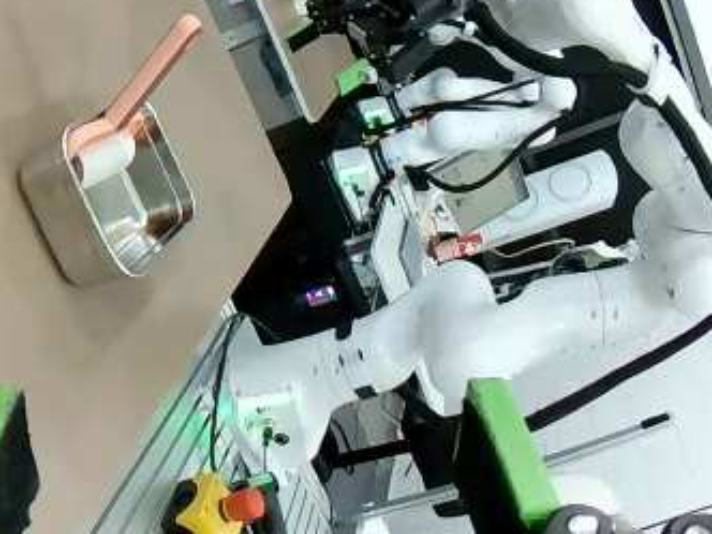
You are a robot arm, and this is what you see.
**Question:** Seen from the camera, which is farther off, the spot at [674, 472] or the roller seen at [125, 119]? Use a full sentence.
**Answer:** Measured from the camera, the farther of the spot at [674, 472] and the roller seen at [125, 119] is the spot at [674, 472].

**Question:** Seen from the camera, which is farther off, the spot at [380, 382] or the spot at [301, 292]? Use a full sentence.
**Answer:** Measured from the camera, the farther of the spot at [380, 382] and the spot at [301, 292] is the spot at [301, 292].

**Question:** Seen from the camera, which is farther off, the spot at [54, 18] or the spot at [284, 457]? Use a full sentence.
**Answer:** Measured from the camera, the farther of the spot at [54, 18] and the spot at [284, 457] is the spot at [284, 457].

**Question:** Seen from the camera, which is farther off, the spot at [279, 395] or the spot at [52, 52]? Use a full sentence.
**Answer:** Measured from the camera, the farther of the spot at [279, 395] and the spot at [52, 52] is the spot at [279, 395].

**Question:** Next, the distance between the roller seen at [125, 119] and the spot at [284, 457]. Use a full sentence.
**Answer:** The distance from the roller seen at [125, 119] to the spot at [284, 457] is 67.9 centimetres.

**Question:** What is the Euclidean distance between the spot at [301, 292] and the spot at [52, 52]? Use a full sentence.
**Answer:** The spot at [52, 52] lies at a distance from the spot at [301, 292] of about 237.0 centimetres.

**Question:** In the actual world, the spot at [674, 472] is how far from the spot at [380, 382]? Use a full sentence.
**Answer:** From the spot at [674, 472] to the spot at [380, 382] it is 271.4 centimetres.

